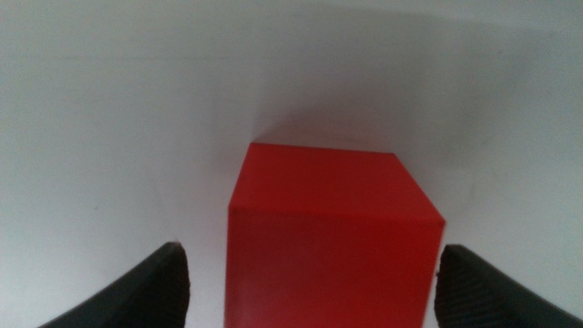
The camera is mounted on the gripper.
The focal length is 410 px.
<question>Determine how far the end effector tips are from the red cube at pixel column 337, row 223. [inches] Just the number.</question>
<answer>1.2</answer>
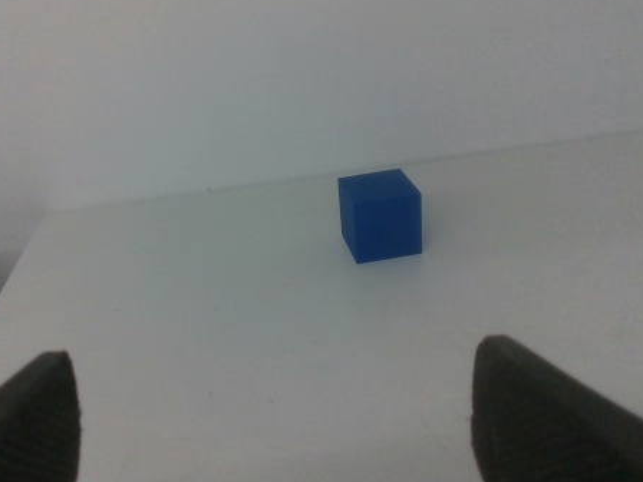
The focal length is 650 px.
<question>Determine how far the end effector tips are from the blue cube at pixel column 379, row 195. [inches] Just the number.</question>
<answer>14.4</answer>
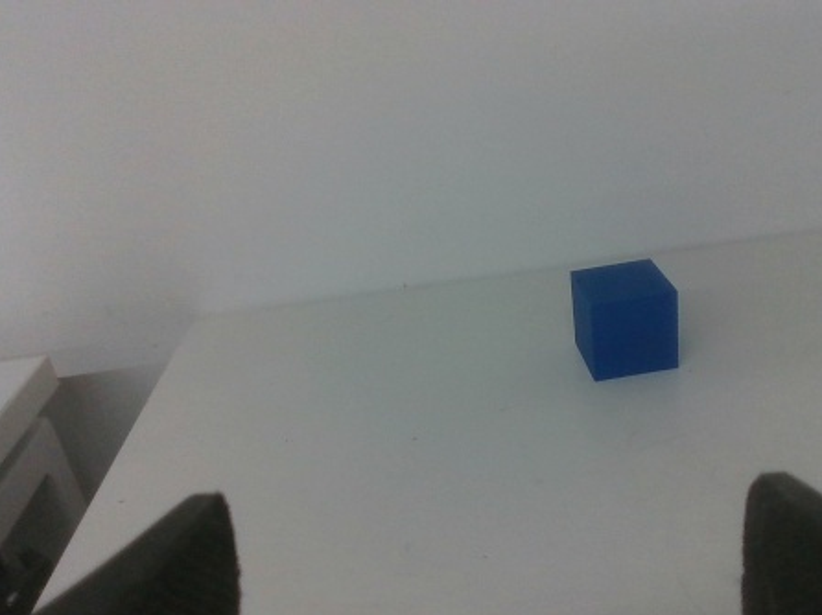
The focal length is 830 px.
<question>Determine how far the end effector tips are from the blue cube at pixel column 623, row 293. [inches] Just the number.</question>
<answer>14.4</answer>
